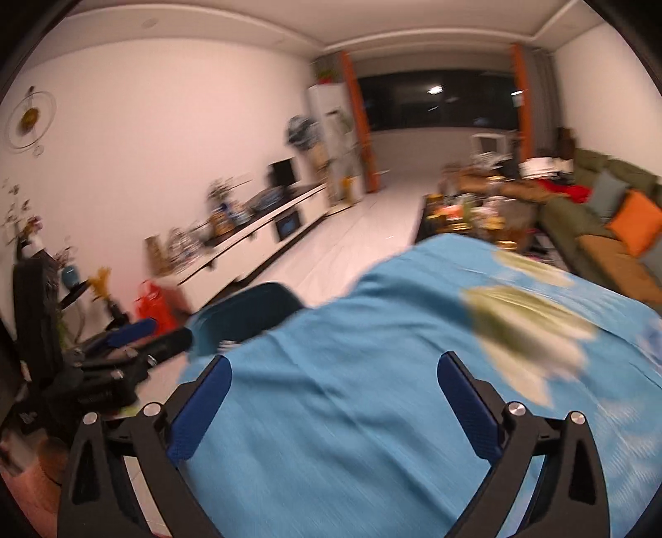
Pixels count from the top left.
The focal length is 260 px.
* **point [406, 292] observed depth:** 26.8 centimetres.
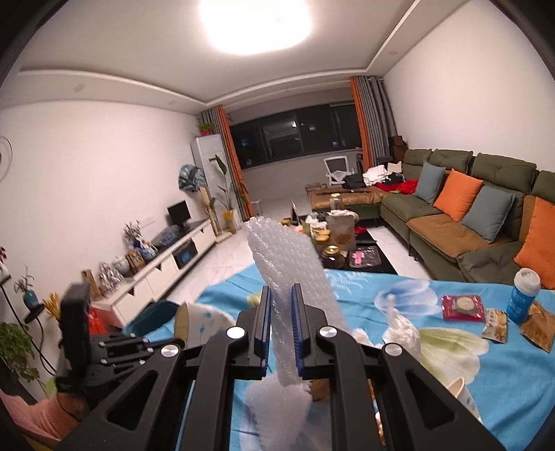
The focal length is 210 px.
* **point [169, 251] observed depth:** 211.3 centimetres.
